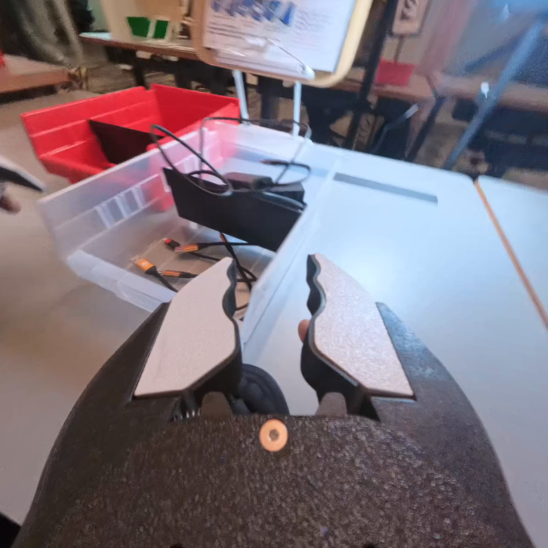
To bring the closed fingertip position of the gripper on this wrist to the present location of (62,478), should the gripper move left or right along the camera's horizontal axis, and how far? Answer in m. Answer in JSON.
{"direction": "left", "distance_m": 0.042}

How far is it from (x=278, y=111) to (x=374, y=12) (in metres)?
1.006

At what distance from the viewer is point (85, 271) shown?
229mm

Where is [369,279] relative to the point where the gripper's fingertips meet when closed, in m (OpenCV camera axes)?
(0.128, 0.015, 0.164)

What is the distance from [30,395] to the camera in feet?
0.630

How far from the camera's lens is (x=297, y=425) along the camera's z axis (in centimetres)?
5.1

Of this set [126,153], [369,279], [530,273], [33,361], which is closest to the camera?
[33,361]

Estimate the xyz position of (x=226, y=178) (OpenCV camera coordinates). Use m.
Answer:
(-0.055, -0.110, 0.266)

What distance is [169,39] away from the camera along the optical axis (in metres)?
1.745

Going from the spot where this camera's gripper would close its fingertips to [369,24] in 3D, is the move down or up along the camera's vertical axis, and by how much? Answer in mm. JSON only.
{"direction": "up", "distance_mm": 1695}

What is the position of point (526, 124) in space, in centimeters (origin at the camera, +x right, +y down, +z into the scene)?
(156.9, -92.8, 143.1)

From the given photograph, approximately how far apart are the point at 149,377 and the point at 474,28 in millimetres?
2914

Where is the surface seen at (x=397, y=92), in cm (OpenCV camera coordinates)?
(68.1, -100.6, 127.2)

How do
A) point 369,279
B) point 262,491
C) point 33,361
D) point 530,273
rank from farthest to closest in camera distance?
point 530,273 > point 369,279 > point 33,361 > point 262,491

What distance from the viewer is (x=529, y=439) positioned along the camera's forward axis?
0.643 ft

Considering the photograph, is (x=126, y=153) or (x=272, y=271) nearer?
(x=272, y=271)

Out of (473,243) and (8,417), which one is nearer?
(8,417)

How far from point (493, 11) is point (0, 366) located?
2991 millimetres

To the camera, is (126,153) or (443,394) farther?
(126,153)

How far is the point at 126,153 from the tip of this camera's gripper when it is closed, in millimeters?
427

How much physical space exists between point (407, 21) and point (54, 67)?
247.3cm

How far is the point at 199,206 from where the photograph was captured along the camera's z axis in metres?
0.289

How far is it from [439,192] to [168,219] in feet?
1.763

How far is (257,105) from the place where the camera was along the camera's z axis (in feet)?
10.275

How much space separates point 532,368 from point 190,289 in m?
0.349

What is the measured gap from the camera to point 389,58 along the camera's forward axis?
6.772ft

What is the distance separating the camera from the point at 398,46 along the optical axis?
195.5cm
